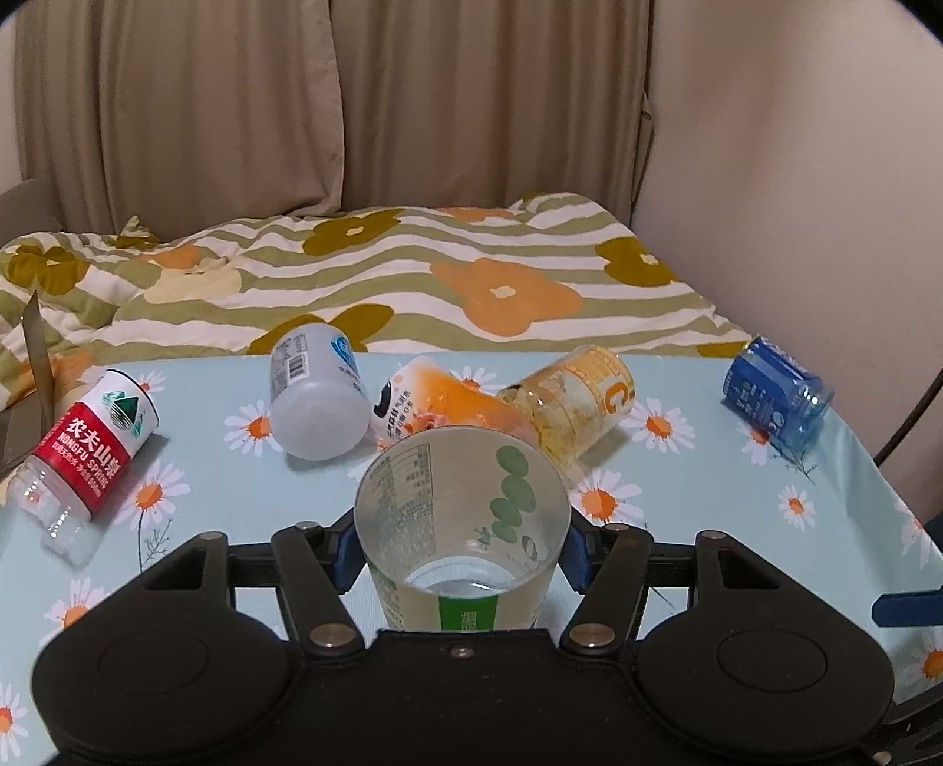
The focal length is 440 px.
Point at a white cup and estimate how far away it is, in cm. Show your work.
Position in the image: (316, 400)
Endpoints: (267, 409), (361, 377)
Span in pixels = √((361 − 267)² + (409 − 377)²) = 99 px
True span ≈ 5.9 cm
Distance from the camera = focal length × true span ÷ span in pixels = 440 × 5.9 ÷ 99 = 26.2 cm
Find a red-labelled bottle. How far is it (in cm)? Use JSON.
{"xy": [86, 454], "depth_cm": 19.7}
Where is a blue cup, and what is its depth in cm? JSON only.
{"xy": [775, 397], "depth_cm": 27.8}
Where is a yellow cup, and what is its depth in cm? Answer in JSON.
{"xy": [575, 406], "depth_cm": 24.0}
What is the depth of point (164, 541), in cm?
21.2
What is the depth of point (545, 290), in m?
0.852
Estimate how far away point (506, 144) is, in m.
1.292
